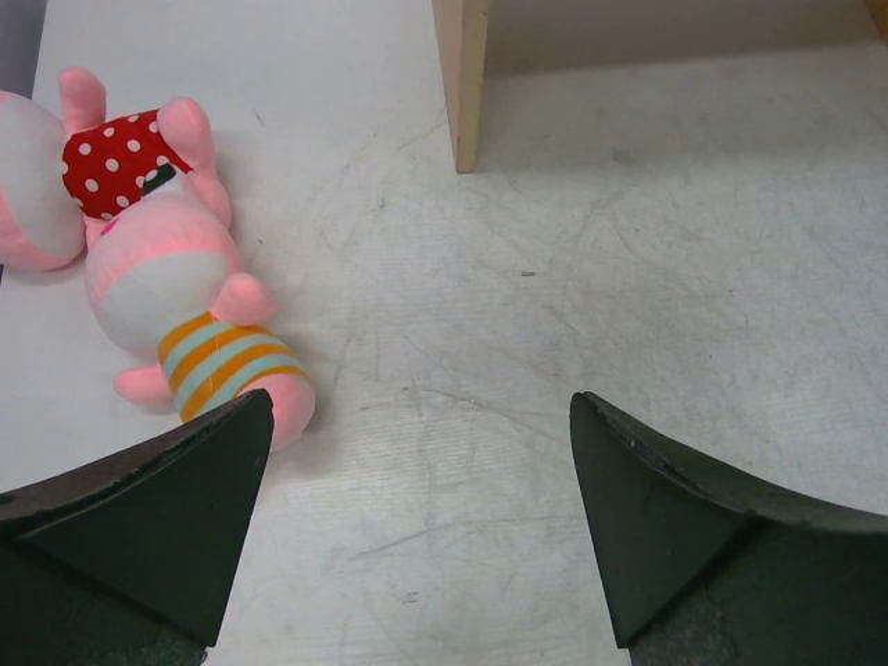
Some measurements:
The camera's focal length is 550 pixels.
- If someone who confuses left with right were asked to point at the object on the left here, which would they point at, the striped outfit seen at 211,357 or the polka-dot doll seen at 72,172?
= the striped outfit
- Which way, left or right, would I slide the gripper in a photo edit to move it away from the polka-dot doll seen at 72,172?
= right
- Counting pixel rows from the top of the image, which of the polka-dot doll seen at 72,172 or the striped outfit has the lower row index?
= the polka-dot doll
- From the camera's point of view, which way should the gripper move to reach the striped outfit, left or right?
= left
